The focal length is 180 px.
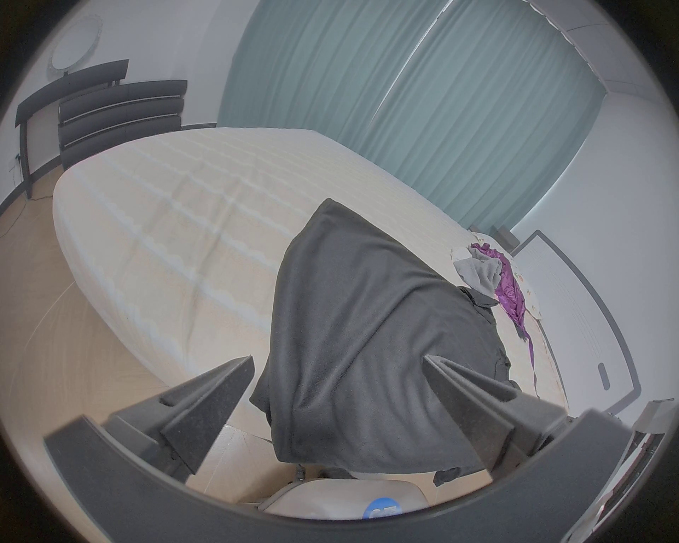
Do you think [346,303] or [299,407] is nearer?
[299,407]

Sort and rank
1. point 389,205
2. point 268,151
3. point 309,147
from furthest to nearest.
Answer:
point 309,147 > point 389,205 > point 268,151

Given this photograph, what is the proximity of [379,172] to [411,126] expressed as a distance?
672 millimetres

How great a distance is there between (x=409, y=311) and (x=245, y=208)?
33.3cm

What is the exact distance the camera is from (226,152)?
0.40m

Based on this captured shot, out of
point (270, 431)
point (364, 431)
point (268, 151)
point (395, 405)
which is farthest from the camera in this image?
point (268, 151)

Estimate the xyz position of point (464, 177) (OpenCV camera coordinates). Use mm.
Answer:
(1106, -838, 1324)

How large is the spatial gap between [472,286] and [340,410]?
560mm

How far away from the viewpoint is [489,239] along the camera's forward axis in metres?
1.18

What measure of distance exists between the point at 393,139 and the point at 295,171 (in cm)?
132.4

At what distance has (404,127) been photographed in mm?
1231

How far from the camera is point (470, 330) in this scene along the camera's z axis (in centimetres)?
35.7

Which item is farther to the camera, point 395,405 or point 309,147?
point 309,147

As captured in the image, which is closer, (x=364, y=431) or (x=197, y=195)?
(x=364, y=431)

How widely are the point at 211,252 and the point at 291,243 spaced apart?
0.381ft

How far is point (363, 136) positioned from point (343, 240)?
5.018ft

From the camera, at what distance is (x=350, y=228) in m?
0.38

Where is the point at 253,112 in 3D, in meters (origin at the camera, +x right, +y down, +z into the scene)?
(-0.898, -1.669, 1.434)

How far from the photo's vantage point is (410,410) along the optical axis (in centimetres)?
18.4

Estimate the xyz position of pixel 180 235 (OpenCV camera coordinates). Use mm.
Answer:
(-213, -49, 197)

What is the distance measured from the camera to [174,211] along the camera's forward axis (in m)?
0.21

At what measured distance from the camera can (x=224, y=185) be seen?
0.986 feet

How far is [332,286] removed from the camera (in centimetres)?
25.7
